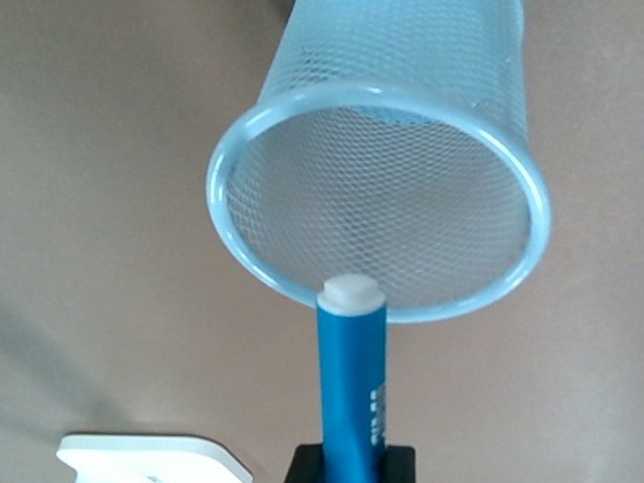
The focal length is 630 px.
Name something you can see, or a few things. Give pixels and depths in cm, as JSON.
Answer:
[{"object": "blue marker", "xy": [350, 433], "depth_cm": 13.8}, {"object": "blue cup", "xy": [412, 63], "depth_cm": 13.8}]

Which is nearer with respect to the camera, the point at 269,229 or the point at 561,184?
the point at 269,229

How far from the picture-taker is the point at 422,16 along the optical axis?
0.495ft

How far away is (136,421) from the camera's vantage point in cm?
55.8

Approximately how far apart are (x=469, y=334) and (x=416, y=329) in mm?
32

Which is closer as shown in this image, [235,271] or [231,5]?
[231,5]

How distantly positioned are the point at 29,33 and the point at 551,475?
50.4 cm

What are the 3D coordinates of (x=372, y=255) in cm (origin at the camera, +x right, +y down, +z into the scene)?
(1.7, 0.5, 20.6)

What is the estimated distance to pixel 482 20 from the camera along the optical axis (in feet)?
0.523

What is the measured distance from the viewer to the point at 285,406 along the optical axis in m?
0.490

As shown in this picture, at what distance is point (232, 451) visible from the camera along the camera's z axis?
58.5 cm

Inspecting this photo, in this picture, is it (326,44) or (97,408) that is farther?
(97,408)

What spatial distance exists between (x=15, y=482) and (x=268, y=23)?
72.0 cm

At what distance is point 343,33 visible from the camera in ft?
0.493

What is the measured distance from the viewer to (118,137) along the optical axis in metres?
0.290

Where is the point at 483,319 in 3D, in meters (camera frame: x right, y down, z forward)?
(0.094, 0.045, 0.354)

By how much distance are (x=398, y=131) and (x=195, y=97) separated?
8.5 centimetres

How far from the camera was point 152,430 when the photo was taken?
57.0 cm
